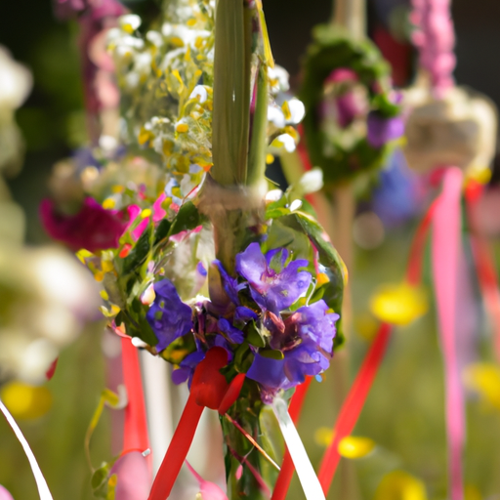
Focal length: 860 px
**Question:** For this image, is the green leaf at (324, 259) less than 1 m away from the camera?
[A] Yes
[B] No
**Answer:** A

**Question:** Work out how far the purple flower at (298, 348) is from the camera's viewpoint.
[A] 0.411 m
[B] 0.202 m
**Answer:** A

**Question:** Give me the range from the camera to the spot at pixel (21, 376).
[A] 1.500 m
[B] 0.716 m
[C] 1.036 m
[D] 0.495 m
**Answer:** B

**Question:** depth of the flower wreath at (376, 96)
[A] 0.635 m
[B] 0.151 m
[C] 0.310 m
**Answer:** A

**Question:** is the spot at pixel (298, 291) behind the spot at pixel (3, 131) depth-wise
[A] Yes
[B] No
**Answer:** B

